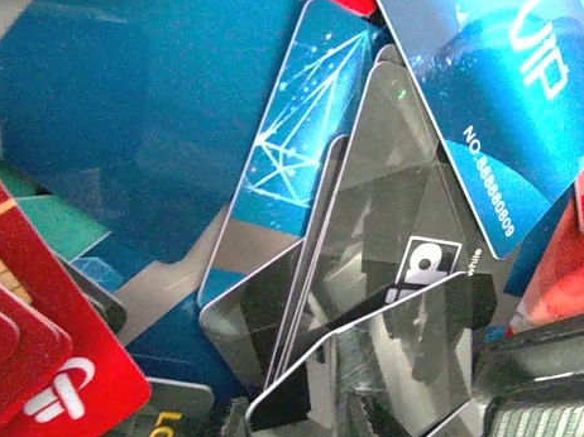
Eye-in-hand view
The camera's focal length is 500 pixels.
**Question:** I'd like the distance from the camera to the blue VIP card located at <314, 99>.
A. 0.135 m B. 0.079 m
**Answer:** B

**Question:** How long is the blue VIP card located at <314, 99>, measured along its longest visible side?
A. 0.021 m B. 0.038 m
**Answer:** B

